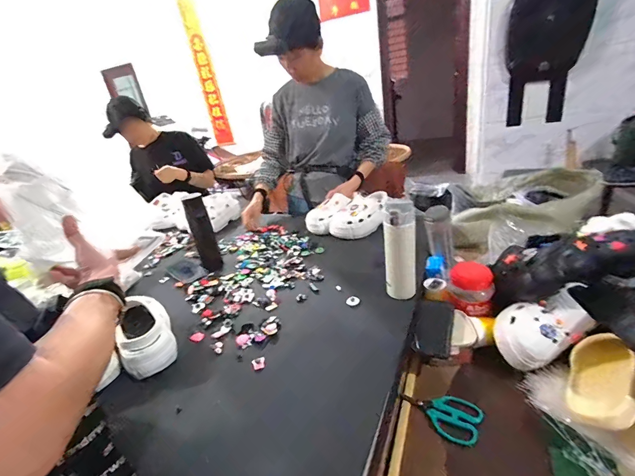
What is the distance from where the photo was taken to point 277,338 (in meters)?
0.69

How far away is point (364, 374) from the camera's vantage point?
2.127ft

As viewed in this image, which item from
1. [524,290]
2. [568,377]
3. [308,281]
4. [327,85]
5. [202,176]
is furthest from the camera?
[202,176]

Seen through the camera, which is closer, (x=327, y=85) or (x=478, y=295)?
(x=478, y=295)

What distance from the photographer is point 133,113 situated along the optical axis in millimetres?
1567

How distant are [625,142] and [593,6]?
0.84 metres

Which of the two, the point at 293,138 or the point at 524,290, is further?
the point at 293,138

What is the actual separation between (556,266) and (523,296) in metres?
0.10

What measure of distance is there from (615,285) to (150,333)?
0.88m

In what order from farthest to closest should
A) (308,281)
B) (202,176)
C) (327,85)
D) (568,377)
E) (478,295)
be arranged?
(202,176) > (327,85) > (308,281) > (478,295) > (568,377)

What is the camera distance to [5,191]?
50.2 cm

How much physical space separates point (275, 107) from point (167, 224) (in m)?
0.67

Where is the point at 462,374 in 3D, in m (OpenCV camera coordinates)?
(0.292, 0.274, 0.654)

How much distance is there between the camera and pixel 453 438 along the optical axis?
0.55m

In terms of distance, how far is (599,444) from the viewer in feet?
1.62

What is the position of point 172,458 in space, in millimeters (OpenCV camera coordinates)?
(-202, 306, 452)

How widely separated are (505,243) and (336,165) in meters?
0.63

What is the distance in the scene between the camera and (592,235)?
0.69 m

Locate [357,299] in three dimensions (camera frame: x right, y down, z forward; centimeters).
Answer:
(9.2, 14.3, 75.3)

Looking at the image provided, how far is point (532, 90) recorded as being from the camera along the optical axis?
2.27 metres

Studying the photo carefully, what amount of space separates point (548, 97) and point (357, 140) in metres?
1.92

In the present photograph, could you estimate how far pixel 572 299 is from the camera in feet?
2.02

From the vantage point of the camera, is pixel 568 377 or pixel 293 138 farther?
pixel 293 138
